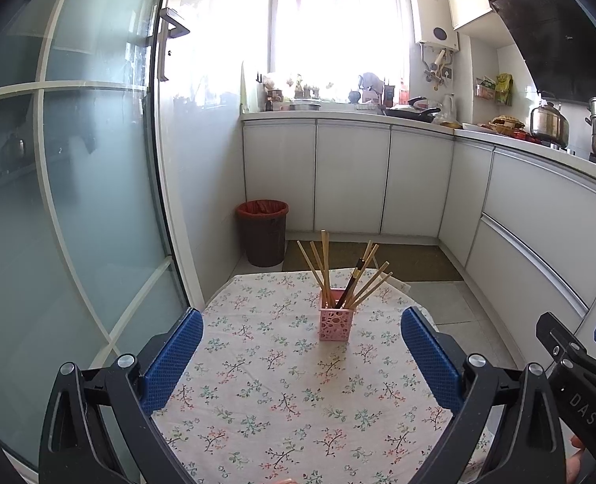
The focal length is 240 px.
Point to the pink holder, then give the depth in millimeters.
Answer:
(335, 323), 495 millimeters

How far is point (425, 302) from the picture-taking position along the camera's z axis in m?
0.982

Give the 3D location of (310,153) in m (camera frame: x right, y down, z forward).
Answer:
(0.066, -0.470, 1.238)

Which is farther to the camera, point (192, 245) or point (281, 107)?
point (281, 107)

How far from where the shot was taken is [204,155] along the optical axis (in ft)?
2.750

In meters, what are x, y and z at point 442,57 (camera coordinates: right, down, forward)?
(1.072, -1.389, 1.181)

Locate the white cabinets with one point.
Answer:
(351, 178)

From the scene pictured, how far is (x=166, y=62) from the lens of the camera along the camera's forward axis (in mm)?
332

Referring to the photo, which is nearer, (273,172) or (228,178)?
(228,178)

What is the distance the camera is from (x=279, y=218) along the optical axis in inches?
45.60

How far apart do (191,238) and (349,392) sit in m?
0.680

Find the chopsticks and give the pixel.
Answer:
(325, 263)

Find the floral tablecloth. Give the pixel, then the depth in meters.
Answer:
(264,399), 0.384 meters

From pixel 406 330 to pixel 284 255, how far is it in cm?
124.6

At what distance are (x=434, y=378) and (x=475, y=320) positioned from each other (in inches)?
43.34

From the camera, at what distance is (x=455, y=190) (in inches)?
45.03

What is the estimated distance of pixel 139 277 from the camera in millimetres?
388

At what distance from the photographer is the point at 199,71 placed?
66.7 centimetres

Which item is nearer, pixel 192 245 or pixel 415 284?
pixel 192 245

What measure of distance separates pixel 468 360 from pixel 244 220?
1147 millimetres

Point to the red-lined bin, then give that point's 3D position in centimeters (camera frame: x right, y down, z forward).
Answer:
(263,231), at (-16.7, -4.9, 116.5)

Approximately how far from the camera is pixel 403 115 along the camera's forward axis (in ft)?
4.012
